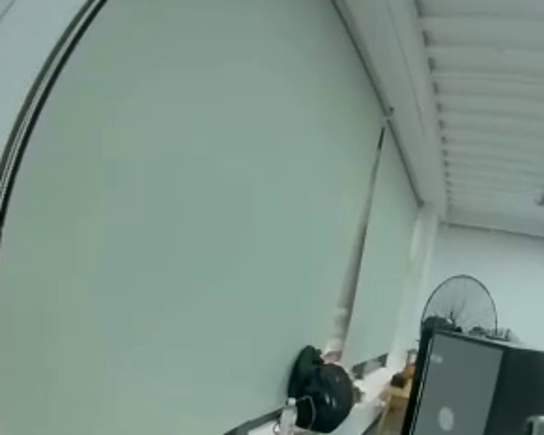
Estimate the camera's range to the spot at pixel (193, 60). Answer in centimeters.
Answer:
About 79.6 cm.
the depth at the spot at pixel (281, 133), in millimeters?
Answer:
About 1135 mm.
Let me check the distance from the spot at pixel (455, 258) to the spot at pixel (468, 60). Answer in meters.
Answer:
About 2.760 m.
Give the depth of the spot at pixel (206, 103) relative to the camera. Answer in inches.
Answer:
About 33.4 in.
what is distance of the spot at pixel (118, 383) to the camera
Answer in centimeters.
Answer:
About 59.9 cm.
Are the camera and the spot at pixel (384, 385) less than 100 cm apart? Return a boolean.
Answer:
False
